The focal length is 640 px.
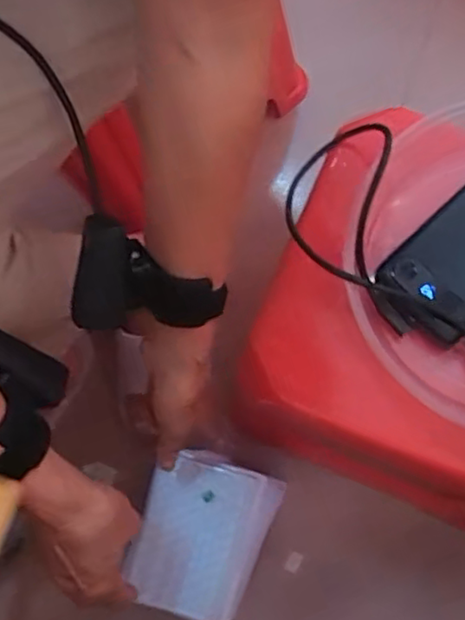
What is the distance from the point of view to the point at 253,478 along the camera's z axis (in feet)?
1.824

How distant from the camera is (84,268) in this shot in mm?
416

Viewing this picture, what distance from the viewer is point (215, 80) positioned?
1.063 ft

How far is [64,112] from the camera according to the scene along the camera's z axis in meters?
0.384

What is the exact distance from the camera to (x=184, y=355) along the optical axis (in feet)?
1.435

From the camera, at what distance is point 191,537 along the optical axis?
0.543 m

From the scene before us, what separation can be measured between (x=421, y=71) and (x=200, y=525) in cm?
61.0

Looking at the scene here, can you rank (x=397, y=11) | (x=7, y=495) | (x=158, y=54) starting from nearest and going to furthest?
(x=7, y=495), (x=158, y=54), (x=397, y=11)

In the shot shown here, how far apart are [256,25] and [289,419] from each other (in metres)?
0.349

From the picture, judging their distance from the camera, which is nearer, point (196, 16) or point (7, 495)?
point (7, 495)

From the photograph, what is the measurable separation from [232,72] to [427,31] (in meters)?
0.581

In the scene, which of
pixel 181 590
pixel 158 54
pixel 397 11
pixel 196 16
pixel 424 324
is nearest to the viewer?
pixel 196 16

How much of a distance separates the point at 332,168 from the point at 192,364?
190 millimetres

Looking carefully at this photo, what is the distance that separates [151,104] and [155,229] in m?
0.079

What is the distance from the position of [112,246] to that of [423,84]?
22.08 inches

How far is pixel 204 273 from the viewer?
40.5 centimetres

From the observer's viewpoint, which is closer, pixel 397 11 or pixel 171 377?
pixel 171 377

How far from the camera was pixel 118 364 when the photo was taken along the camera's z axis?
681 millimetres

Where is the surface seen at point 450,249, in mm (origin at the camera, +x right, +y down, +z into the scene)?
(153, -42, 430)

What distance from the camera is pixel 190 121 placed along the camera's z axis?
13.45 inches

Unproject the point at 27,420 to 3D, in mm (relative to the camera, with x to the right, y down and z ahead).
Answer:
(-111, 60, 360)

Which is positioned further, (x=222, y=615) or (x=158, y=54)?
(x=222, y=615)

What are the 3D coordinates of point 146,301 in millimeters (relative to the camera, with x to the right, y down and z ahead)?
(-54, -5, 419)
